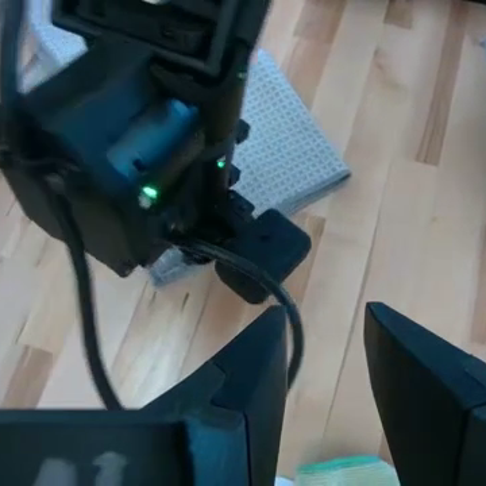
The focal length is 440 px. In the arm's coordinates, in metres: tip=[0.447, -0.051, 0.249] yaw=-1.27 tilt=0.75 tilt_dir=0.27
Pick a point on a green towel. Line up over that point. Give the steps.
Green towel: pixel (370, 466)
Going straight down, the gripper lands at: (287, 396)
Offset right in the picture: about 0.058 m
Offset up in the picture: about -0.049 m
Picture right, in the arm's axes = (cos(yaw), sin(yaw)) = (cos(-1.27), sin(-1.27)) = (0.296, -0.955)
Picture up, in the arm's axes = (-sin(yaw), cos(yaw)) = (0.955, 0.296)
Move = offset right * picture right + offset up * picture up = 0.058 * (0.296, -0.955) + (-0.049) * (0.955, 0.296) = (-0.030, -0.070) m
Target = tip + move = (0.447, -0.051) + (-0.030, -0.070) = (0.417, -0.121) m
Distance to move = sqrt((-0.030)^2 + (-0.070)^2) = 0.076 m
Lined up already (within 0.02 m)? 0.076 >= 0.02, so no
